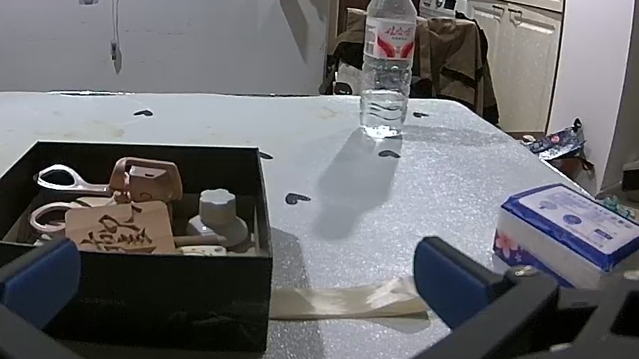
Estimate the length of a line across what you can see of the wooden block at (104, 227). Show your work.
True size ~ 7.4 cm
Opposite edges: (65, 227), (171, 227)
Size in pixels = 171 - 65 = 106 px
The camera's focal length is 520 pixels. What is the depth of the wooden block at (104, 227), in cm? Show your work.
Depth = focal length * true size / size in pixels = 520 * 7.4 / 106 = 36.3 cm
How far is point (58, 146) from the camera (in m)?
0.426
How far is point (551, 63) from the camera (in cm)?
186.9
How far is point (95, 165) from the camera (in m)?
0.433
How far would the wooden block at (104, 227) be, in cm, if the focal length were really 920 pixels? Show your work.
Depth = focal length * true size / size in pixels = 920 * 7.4 / 106 = 64.2 cm
